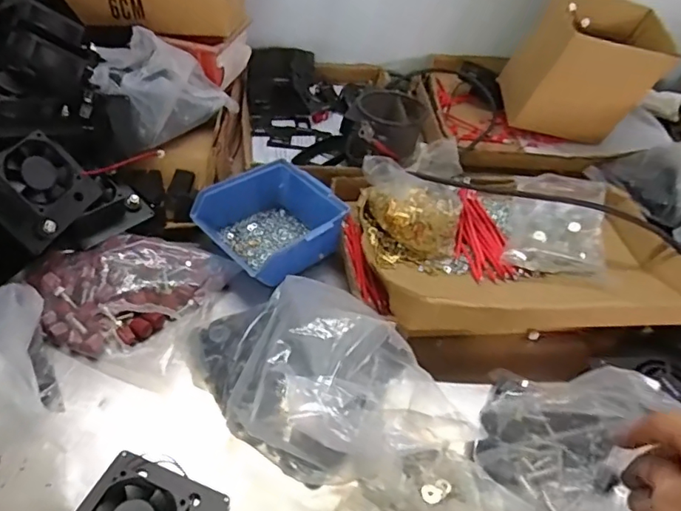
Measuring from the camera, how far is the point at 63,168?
45.4 centimetres

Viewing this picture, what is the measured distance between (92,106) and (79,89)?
0.87 inches

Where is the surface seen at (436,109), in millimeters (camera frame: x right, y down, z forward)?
(142, -222, 806)

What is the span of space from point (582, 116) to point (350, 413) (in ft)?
2.129

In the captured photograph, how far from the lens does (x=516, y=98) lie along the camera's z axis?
79.3 centimetres

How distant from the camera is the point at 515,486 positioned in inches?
15.78

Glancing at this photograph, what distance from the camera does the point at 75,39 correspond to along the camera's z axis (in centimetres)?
50.9

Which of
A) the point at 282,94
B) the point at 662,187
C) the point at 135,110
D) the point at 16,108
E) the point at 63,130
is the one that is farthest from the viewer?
the point at 282,94

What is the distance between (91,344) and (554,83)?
672 mm

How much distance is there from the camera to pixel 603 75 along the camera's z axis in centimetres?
73.1

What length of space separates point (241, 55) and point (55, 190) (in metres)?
0.381

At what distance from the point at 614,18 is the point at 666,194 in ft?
0.918

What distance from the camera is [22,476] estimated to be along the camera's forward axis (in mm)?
371

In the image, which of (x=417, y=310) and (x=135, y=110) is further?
(x=135, y=110)

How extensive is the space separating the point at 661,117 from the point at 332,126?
0.523 metres

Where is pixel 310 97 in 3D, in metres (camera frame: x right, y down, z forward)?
(-0.050, -0.246, 0.802)

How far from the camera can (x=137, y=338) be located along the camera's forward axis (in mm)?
467

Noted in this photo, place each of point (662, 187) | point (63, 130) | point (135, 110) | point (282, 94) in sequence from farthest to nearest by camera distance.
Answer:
1. point (282, 94)
2. point (662, 187)
3. point (135, 110)
4. point (63, 130)

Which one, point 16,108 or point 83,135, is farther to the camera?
point 83,135

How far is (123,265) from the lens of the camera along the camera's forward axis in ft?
1.614

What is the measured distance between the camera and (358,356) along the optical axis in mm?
331

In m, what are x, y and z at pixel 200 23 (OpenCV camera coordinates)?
(-0.197, -0.323, 0.696)

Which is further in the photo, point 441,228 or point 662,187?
point 662,187
